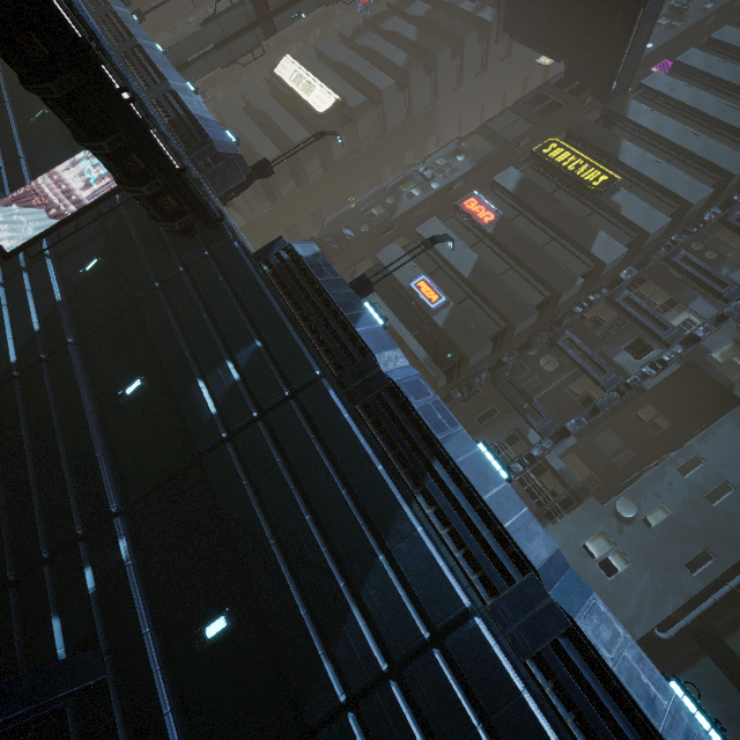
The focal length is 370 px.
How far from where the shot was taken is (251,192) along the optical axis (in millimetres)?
33062

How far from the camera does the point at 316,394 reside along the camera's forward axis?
30.1 feet

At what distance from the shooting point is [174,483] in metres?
9.21

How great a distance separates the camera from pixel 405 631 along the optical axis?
6.91 m

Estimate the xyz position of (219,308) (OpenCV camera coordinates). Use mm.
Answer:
(-4445, -1822, 10898)

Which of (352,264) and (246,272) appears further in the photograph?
(352,264)

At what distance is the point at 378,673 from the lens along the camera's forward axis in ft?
22.1

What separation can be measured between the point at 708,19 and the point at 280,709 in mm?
47724

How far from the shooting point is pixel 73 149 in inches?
648

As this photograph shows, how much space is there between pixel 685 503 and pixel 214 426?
2088cm

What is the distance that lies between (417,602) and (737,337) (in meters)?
23.4

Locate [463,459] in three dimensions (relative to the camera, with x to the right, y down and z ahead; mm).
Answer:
(2150, 2070, 8547)

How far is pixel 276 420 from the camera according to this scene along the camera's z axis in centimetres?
912

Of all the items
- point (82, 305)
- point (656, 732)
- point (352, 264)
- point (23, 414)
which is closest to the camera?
point (656, 732)

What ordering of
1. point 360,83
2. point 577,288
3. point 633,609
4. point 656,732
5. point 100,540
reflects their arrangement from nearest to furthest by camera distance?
point 656,732 < point 100,540 < point 633,609 < point 577,288 < point 360,83

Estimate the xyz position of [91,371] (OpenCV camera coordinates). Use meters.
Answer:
(-8.39, 0.05, 11.16)

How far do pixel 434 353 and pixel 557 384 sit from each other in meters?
7.81

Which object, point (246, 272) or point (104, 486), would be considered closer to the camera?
point (104, 486)

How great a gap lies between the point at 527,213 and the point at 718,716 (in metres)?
25.4

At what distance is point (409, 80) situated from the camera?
3325 cm

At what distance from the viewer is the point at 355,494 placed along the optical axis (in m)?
8.09

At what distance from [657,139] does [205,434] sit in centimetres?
2976

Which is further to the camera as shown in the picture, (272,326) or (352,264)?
(352,264)
